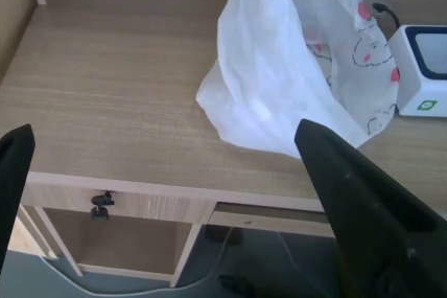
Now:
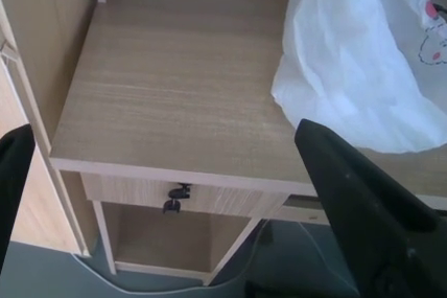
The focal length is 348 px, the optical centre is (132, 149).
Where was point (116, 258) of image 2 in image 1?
[79, 261]
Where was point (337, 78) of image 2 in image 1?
[253, 83]
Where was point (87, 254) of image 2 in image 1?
[54, 256]
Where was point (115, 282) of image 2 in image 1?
[82, 284]
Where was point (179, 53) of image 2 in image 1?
[113, 57]
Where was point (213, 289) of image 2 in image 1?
[181, 290]
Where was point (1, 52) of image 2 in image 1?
out of view
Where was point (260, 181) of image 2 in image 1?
[177, 188]
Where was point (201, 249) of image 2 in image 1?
[165, 251]
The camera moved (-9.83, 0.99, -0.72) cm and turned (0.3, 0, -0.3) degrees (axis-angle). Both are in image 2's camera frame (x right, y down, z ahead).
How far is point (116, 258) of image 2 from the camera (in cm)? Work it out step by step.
Match in image 1: (79, 261)
Lens distortion: small
With the camera's turn undone = (79, 261) rotated by (-0.3, 0, 0.3) degrees = (78, 263)
Disparity in x = 78 - 116 = -38 px
Pixels from centre = 78 - 132 = -54 px
Depth = (focal length × move right - pixels from centre × move ahead) / disparity = (348 × (-9.83) - (-54) × (-0.72)) / (-38) = (-3420.84 - 38.88) / (-38) = -3459.72 / (-38) = 91.0 cm
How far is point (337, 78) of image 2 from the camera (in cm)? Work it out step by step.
Match in image 1: (253, 83)
Lens distortion: small
With the camera's turn undone = (253, 83) rotated by (-0.3, 0, 0.3) degrees = (253, 86)
Disparity in x = 253 - 337 = -84 px
Pixels from centre = 253 - 132 = 121 px
Depth = (focal length × move right - pixels from centre × move ahead) / disparity = (348 × (-9.83) - 121 × (-0.72)) / (-84) = (-3420.84 - (-87.12)) / (-84) = -3333.72 / (-84) = 39.7 cm
